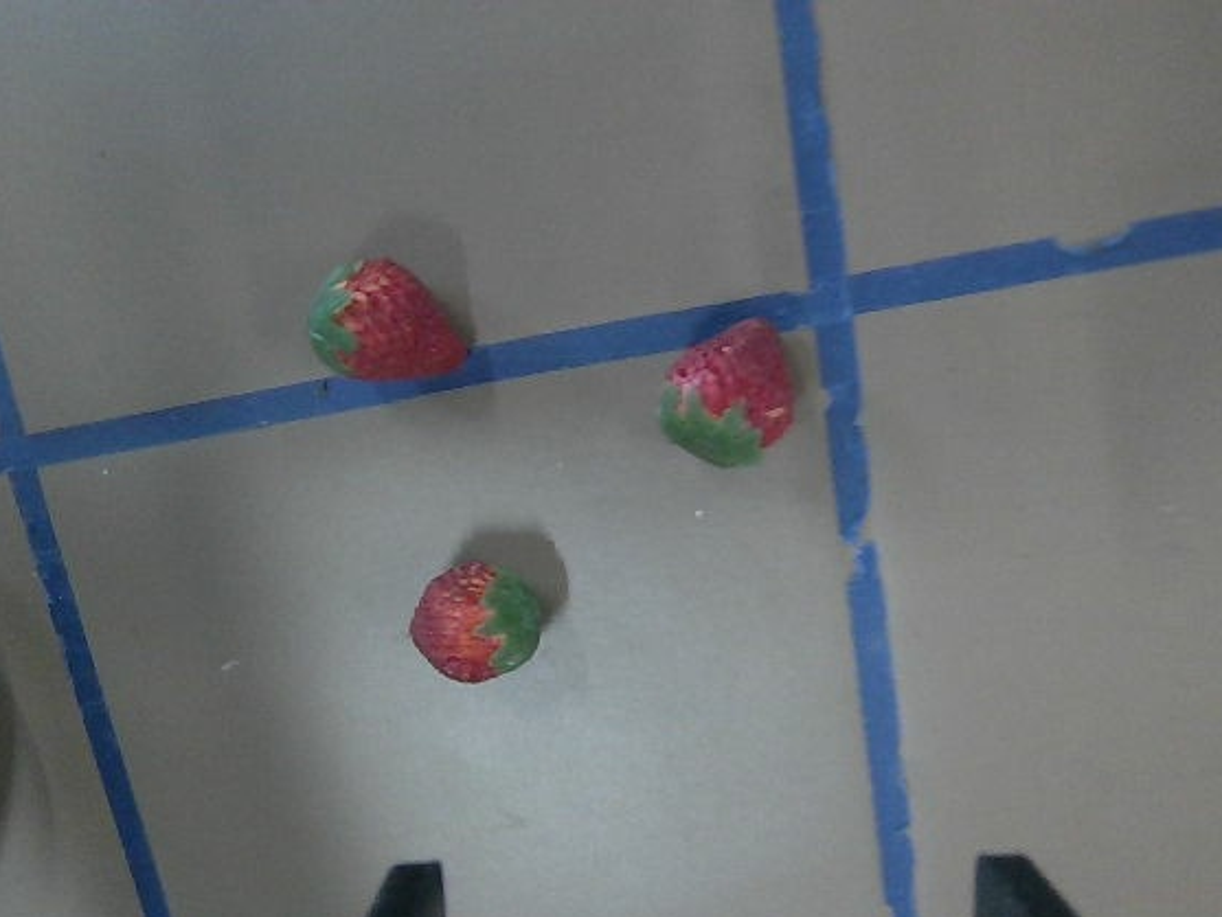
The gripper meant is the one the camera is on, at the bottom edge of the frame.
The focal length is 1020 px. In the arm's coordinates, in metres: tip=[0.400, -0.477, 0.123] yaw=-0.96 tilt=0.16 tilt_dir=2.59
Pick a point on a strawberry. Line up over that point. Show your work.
Strawberry: pixel (378, 327)
Where the gripper would land: (743, 662)
Offset right in the image ≈ -0.086 m
Offset up in the image ≈ 0.092 m
Image right, in the arm's axes = (cos(yaw), sin(yaw)) = (cos(-0.96), sin(-0.96)) = (0.574, -0.819)
Image up, in the arm's axes = (-sin(yaw), cos(yaw)) = (0.819, 0.574)
Move = offset right * image right + offset up * image up = -0.086 * (0.574, -0.819) + 0.092 * (0.819, 0.574) = (0.026, 0.123) m
New position = tip + move = (0.400, -0.477) + (0.026, 0.123) = (0.426, -0.354) m
Distance to move = sqrt(0.026^2 + 0.123^2) = 0.126 m
Already lined up (within 0.02 m)? 0.126 >= 0.02, so no
